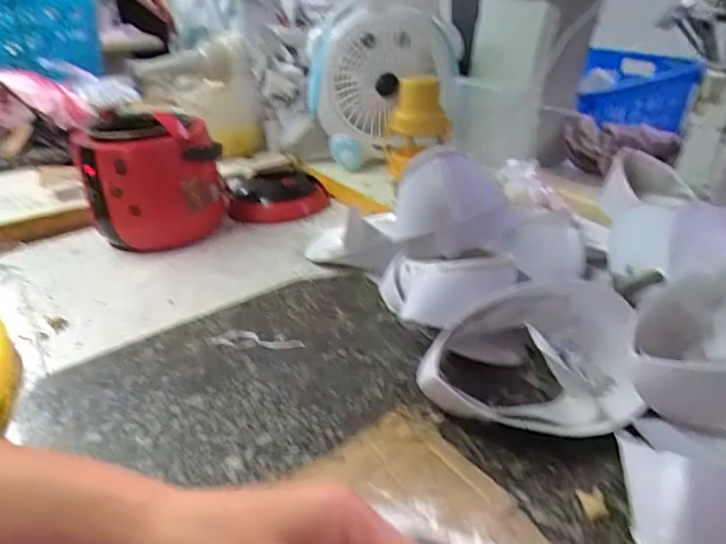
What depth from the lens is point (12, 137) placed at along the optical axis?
1.06 m

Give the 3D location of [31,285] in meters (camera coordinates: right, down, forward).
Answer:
(-0.427, 0.017, 0.700)

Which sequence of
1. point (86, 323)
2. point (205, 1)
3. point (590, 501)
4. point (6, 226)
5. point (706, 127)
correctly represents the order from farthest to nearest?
1. point (205, 1)
2. point (6, 226)
3. point (706, 127)
4. point (86, 323)
5. point (590, 501)

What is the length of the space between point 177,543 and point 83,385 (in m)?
0.37

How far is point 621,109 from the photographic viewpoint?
1221 millimetres

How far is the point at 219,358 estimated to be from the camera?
52.0 cm

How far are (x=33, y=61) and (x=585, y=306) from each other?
4.093 feet

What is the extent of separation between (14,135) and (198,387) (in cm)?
85.7

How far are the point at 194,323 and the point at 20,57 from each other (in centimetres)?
99.2

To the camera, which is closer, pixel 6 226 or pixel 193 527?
pixel 193 527

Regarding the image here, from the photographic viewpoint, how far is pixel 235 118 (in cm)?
101.7

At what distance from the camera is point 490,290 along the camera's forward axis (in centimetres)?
42.6

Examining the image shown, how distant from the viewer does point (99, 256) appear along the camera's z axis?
2.488 feet

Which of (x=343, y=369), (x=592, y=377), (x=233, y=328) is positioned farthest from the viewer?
(x=233, y=328)

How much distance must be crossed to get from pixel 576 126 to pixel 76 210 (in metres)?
0.78

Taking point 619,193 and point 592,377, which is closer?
point 592,377

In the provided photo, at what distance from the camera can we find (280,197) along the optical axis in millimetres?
839

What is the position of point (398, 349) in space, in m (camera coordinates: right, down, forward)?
(0.034, 0.075, 0.520)

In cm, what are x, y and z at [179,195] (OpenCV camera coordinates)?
(-25.2, -10.4, 74.6)

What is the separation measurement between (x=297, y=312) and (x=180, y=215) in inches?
11.19

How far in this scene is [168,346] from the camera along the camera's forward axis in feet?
1.77

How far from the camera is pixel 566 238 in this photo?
459 mm

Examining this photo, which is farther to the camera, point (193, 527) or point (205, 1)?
point (205, 1)
